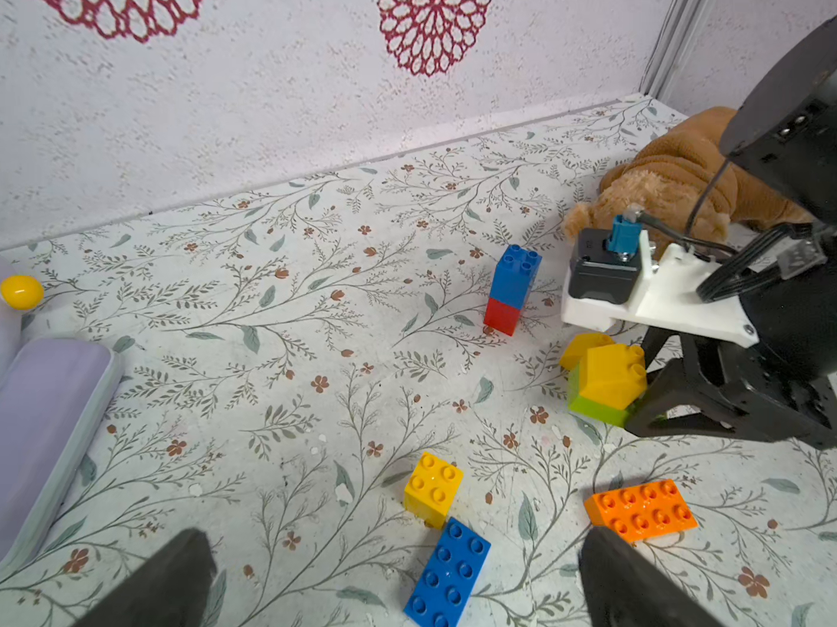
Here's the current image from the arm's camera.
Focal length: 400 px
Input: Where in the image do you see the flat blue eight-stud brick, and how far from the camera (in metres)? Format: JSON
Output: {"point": [449, 580], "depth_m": 0.255}
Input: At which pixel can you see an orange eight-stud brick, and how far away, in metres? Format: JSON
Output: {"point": [640, 512], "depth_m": 0.284}
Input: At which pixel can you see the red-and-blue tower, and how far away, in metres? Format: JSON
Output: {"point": [510, 293], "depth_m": 0.359}
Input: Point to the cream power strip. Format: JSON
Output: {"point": null}
